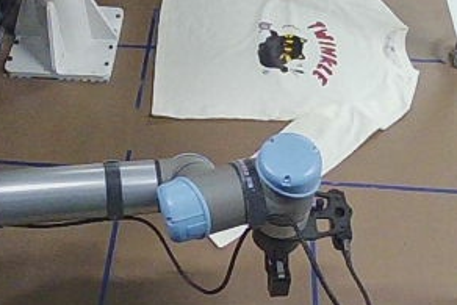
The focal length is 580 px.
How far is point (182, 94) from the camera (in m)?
1.384
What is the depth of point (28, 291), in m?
1.090
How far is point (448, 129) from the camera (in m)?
1.325
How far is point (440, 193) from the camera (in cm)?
122.1
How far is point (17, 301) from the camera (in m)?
1.079
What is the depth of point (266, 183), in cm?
66.4
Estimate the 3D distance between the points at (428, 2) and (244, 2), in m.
0.507
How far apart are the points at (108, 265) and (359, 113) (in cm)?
66.6
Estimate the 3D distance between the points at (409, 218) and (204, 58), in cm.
63.1
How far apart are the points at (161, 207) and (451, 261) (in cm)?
71.2
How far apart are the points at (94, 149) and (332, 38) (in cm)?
69.0
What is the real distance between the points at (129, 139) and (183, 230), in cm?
67.6
